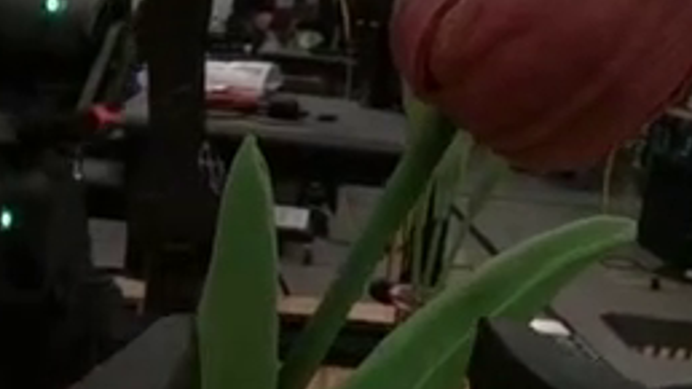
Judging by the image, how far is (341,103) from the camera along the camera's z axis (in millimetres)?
1526

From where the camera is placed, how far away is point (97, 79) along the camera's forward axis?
350 mm

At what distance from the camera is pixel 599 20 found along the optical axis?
0.351 feet

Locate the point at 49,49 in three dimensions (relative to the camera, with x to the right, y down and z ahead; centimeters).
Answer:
(-12.1, -5.9, 34.9)

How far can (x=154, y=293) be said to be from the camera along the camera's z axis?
73.2 centimetres

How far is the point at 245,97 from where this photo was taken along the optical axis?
4.357 feet

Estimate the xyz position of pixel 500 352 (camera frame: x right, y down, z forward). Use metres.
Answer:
(0.017, 0.017, 0.098)

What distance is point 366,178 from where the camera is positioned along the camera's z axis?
45.61 inches

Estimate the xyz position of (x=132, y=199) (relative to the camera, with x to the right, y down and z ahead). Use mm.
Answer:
(-172, 4, 693)

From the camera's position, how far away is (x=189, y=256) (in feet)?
2.386

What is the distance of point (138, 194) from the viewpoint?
2.265ft

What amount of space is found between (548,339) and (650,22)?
0.039 metres

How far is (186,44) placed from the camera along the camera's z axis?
2.072 ft
